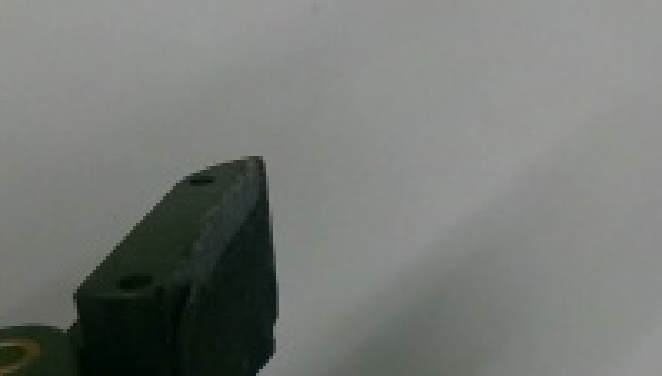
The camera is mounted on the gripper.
The point at (34, 207) has a depth from the camera of 6.0 inches.
The distance of the point at (360, 324) from the point at (54, 284) is about 2.3 inches.
The estimated depth of the point at (527, 307) from the camera is 5.7 inches.
The depth of the point at (500, 304) is 5.7 inches.
